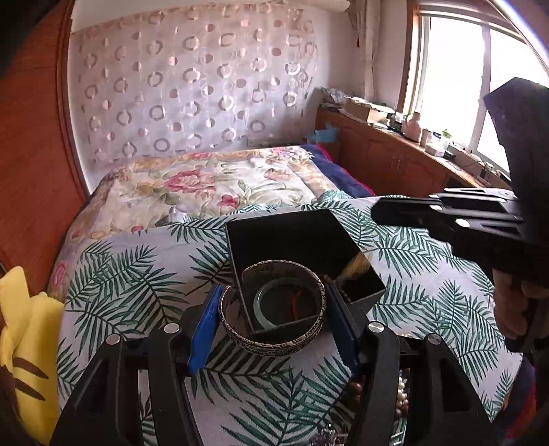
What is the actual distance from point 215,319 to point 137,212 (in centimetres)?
86.1

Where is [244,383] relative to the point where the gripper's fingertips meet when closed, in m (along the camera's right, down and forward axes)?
(-0.027, 0.098, 0.021)

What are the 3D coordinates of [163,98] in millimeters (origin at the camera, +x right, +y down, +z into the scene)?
(-971, -1179, 1376)

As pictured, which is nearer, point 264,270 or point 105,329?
point 264,270

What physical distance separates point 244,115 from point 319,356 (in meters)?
2.051

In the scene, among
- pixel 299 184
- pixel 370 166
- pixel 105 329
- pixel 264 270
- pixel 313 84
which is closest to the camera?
pixel 264 270

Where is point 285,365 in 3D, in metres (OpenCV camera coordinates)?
(0.011, 0.122, 0.168)

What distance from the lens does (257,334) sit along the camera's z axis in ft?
0.453

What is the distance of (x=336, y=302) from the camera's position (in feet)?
0.317

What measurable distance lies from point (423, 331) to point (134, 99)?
7.168 ft

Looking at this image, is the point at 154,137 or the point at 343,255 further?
the point at 154,137

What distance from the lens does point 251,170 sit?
111.2cm

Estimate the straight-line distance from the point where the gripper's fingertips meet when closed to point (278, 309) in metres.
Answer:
0.091

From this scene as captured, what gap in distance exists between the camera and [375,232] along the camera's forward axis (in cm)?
32.0

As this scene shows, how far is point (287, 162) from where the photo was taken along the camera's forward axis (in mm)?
1223

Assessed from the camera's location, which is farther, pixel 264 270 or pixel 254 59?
pixel 254 59

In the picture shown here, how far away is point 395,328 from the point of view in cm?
19.5

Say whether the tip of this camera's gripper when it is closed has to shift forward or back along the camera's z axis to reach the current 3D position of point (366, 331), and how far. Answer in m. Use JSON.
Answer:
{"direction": "back", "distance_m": 0.059}

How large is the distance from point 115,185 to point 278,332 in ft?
3.722

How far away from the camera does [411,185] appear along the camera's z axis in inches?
47.67

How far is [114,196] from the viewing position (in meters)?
0.781

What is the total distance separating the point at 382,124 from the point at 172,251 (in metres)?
1.818

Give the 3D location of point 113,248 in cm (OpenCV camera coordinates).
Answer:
(-24.3, 2.3, 25.2)

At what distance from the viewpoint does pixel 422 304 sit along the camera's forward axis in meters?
0.218

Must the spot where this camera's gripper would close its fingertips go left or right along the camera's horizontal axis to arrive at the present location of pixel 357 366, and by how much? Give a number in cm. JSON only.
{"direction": "right", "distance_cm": 3.0}

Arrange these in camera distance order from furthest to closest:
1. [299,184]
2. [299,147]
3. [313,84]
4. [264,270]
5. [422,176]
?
[313,84] > [299,147] > [422,176] > [299,184] > [264,270]

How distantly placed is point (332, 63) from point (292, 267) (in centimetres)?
242.9
